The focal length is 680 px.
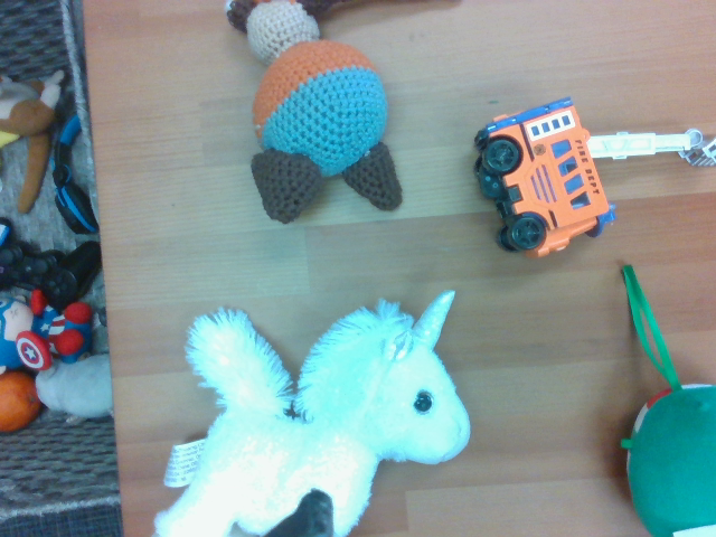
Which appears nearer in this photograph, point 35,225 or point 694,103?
point 694,103

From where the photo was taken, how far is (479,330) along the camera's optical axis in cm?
42.6

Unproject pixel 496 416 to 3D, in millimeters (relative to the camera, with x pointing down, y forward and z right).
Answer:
(96, 424, 85)

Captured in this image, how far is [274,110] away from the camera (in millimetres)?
391

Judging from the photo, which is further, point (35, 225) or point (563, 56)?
point (35, 225)

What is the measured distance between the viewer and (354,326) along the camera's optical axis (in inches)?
16.16

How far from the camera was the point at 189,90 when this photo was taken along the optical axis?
17.31 inches

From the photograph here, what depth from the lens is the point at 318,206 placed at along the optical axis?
0.43 m

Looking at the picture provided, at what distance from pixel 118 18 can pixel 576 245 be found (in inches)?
12.88

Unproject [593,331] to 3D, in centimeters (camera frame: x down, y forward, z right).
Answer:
(4.3, 42.4, 14.5)

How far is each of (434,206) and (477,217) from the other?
0.03 meters

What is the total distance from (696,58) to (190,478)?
15.92 inches

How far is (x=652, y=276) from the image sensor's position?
0.42 meters

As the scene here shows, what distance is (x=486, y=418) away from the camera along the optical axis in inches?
16.69

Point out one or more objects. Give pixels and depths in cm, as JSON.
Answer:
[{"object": "white plush unicorn", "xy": [326, 413], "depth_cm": 39.1}]

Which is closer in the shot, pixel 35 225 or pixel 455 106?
pixel 455 106

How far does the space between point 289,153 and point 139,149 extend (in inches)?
4.39

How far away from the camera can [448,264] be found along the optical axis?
0.43 m
